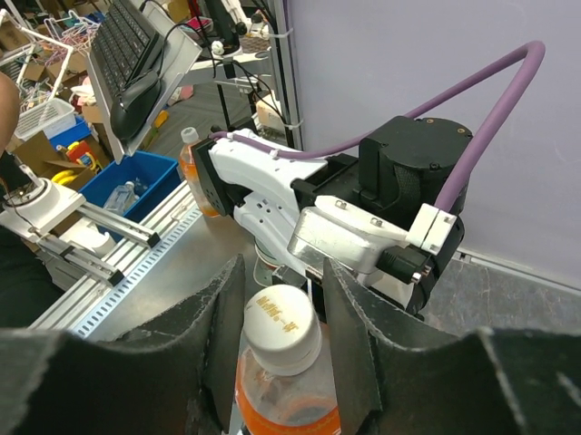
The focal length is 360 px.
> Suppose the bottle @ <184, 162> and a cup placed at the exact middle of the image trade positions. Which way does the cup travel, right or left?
left
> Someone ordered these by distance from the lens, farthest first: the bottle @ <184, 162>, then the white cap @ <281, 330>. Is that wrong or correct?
correct
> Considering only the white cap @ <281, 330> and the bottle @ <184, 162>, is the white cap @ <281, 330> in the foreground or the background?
the foreground
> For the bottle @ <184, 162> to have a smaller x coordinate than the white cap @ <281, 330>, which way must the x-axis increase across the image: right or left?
right
